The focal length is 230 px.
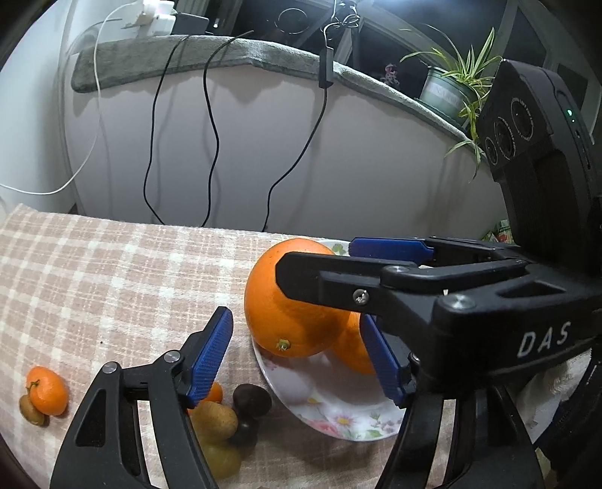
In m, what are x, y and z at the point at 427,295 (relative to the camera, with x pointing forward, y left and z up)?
(0.052, -0.034, -0.012)

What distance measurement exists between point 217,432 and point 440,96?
24.49 inches

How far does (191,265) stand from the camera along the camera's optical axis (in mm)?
195

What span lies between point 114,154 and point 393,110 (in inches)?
19.55

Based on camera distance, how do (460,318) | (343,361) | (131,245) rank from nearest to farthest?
(460,318) < (343,361) < (131,245)

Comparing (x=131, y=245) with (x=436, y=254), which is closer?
(x=436, y=254)

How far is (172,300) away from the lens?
0.548 feet

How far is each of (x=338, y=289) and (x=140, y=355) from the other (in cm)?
15.4

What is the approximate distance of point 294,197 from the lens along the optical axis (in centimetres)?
44.0

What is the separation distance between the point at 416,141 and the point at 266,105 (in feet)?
0.93

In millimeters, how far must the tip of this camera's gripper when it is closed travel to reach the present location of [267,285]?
30

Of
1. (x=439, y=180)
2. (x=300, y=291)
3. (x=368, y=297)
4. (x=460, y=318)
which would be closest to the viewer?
(x=460, y=318)

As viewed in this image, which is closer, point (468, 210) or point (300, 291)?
point (300, 291)

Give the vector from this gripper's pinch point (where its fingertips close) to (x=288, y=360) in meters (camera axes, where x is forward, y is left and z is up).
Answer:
(0.015, 0.006, -0.041)

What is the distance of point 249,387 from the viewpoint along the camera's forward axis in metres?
0.13

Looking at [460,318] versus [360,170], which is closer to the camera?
[460,318]

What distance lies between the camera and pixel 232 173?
382 millimetres

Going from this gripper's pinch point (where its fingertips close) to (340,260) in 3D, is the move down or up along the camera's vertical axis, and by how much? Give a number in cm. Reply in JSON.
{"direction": "up", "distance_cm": 3.1}

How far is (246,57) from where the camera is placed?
0.727ft

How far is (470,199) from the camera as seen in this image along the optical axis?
499 millimetres

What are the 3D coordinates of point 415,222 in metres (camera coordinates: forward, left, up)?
(0.537, -0.307, 0.072)

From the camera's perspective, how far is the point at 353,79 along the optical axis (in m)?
0.27

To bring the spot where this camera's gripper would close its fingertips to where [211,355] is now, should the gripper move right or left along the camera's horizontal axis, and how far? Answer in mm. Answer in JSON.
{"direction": "left", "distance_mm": 35}

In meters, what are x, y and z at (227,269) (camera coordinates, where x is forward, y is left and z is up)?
(0.206, 0.063, -0.018)

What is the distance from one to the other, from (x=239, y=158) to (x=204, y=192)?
3.82 inches

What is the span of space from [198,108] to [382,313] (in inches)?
14.35

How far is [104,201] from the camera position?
35.2 centimetres
